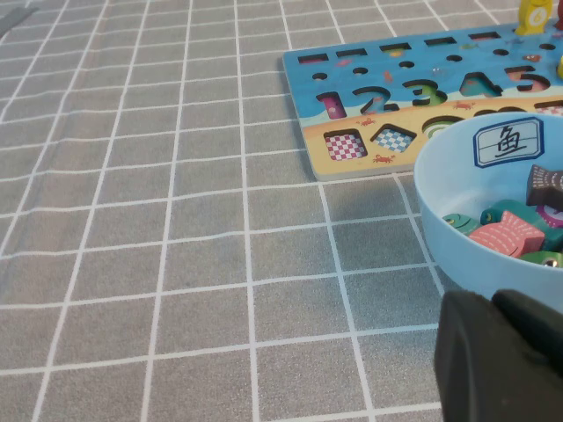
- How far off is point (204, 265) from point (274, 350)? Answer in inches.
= 2.7
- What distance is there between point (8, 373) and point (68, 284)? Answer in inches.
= 2.2
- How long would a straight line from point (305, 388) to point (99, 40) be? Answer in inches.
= 17.1
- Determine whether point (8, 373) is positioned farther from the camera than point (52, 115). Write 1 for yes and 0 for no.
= 0
